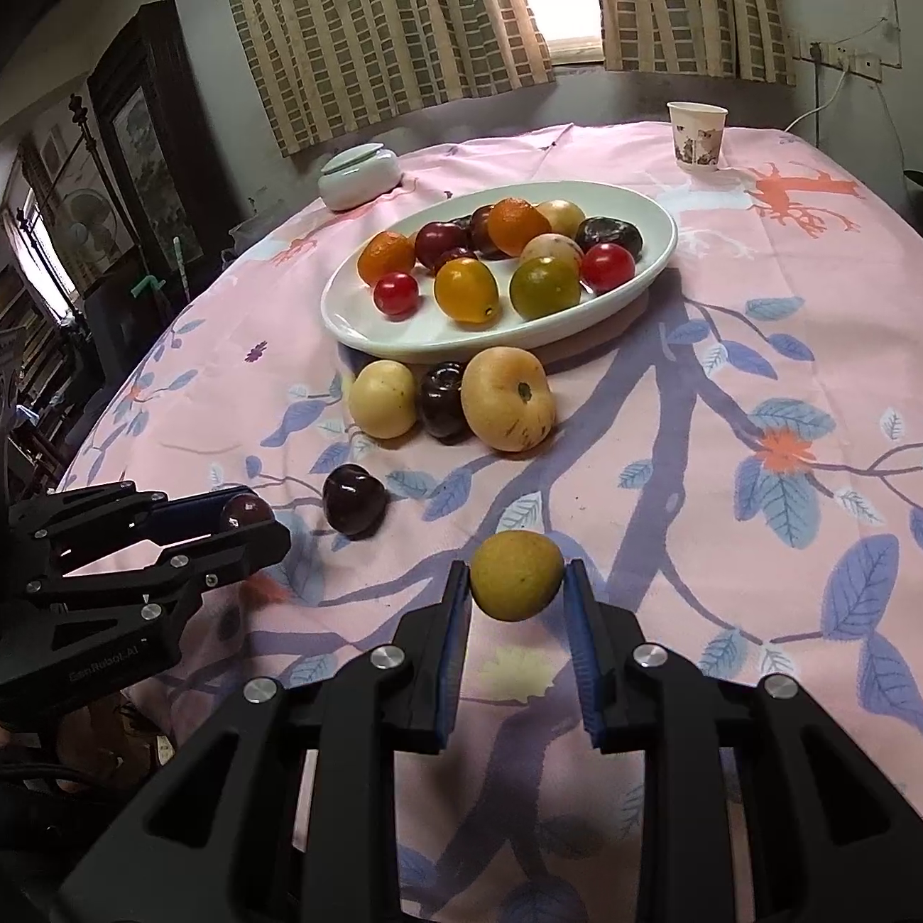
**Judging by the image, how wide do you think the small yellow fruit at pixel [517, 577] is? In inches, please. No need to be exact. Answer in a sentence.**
To grasp the small yellow fruit at pixel [517, 577], the gripper must open about 1 in.

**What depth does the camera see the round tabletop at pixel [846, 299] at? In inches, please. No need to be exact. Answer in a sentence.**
From the lens, the round tabletop at pixel [846, 299] is about 8 in away.

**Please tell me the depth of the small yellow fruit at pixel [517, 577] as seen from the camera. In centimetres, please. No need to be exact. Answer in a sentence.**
In this image, the depth of the small yellow fruit at pixel [517, 577] is roughly 11 cm.

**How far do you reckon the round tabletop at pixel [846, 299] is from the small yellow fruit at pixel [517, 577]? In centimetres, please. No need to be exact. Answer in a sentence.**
The distance from the round tabletop at pixel [846, 299] to the small yellow fruit at pixel [517, 577] is 27 cm.

